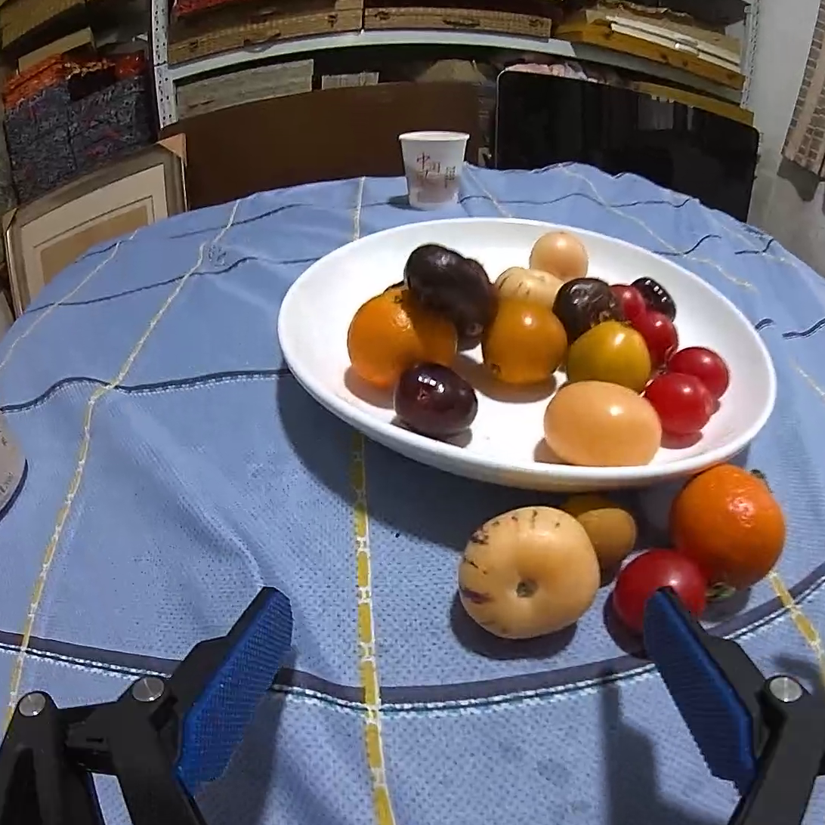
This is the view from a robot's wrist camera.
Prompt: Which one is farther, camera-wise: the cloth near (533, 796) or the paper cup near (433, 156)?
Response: The paper cup.

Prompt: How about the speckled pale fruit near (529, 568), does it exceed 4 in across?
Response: Nope.

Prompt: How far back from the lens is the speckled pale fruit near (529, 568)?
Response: Approx. 4.8 in.

